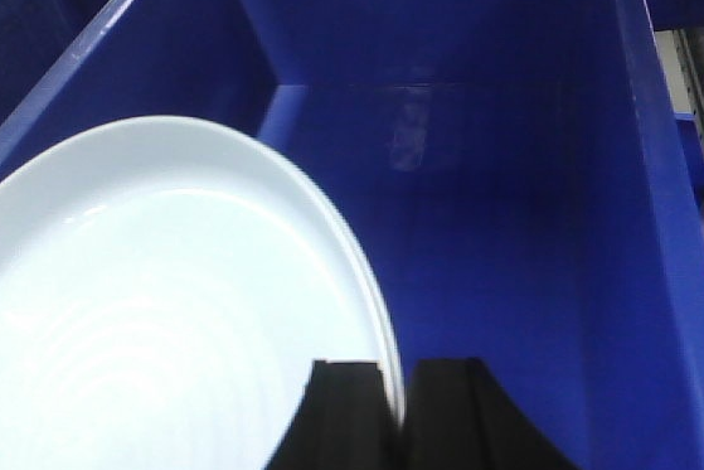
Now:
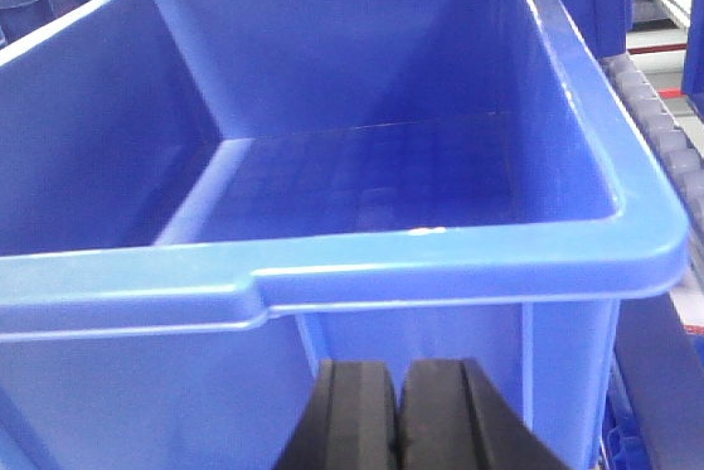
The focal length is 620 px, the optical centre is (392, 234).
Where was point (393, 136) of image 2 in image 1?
[454, 103]
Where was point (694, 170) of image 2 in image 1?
out of view
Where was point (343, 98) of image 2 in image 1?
[405, 56]
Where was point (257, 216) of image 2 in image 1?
hidden
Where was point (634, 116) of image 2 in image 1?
out of view
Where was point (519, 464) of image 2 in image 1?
on the gripper
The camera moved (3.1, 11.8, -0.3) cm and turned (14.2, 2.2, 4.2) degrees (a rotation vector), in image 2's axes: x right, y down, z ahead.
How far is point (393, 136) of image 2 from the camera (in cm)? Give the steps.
Match in image 1: (454, 103)
Lens distortion: small
Without the rotation = (454, 103) rotated by (-14.2, -2.2, -4.2) degrees = (425, 255)
Parallax in y = 255 − 136 = 119 px
Pixels from centre = 255 − 234 = 21 px
Depth = (focal length × move down − pixels from centre × move ahead) / parallax = (620 × 11.8 − 21 × (-0.3)) / 119 = (7316 − (-6.3)) / 119 = 7322.3 / 119 = 61.5 cm
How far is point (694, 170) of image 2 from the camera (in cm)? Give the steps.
Match in image 1: out of view, so can't triangulate
Depth by eye ≈ 51.0 cm
